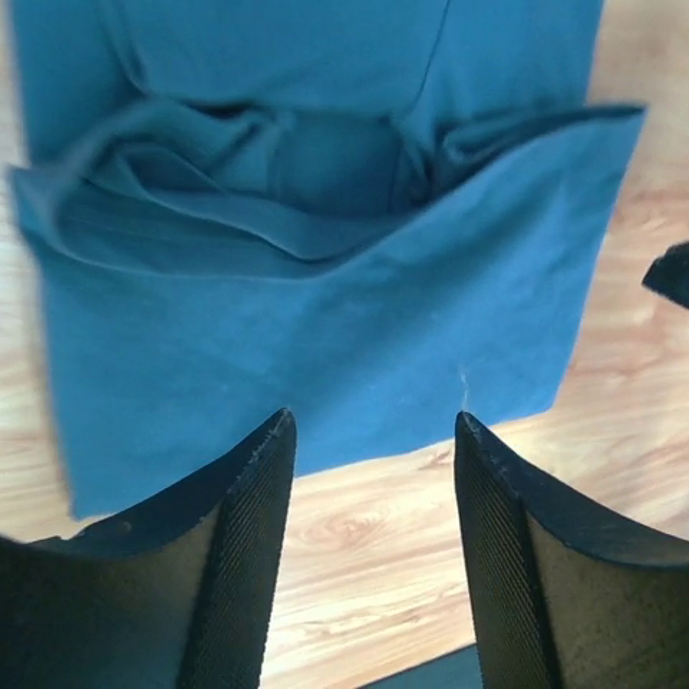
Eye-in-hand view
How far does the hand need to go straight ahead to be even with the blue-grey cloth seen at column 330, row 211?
0.127 meters.
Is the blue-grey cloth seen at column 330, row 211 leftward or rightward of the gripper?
Left.
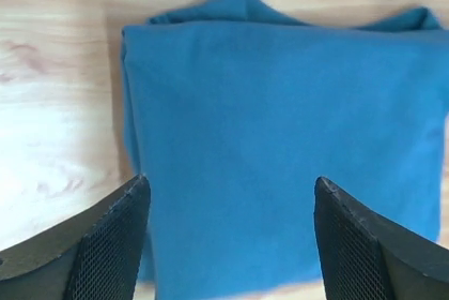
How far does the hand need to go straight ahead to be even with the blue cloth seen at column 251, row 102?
0.119 meters.
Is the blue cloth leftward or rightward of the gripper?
Right.
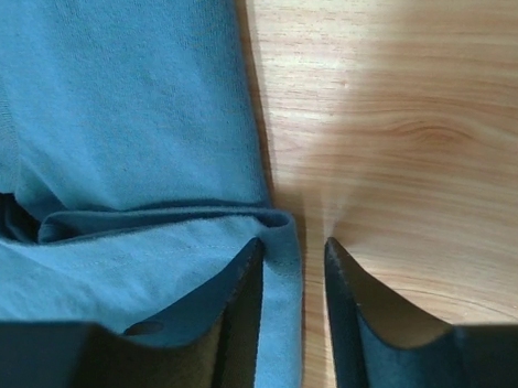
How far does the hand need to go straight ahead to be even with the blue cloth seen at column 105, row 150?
0.023 meters.
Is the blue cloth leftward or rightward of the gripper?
Left.
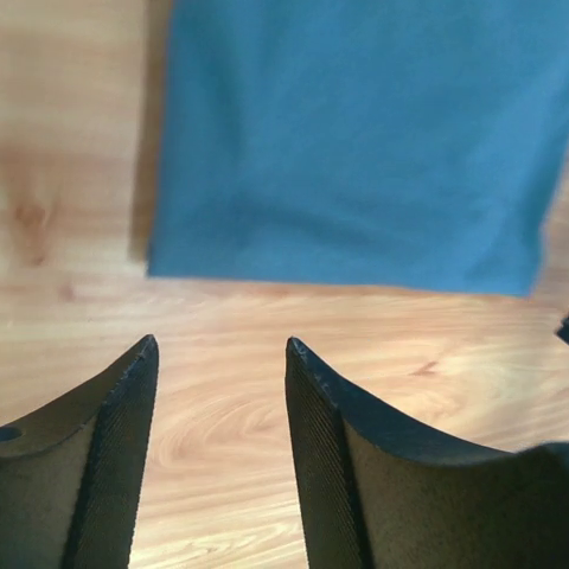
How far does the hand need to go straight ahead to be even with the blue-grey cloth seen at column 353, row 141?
0.121 meters.
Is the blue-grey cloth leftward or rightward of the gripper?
Right.
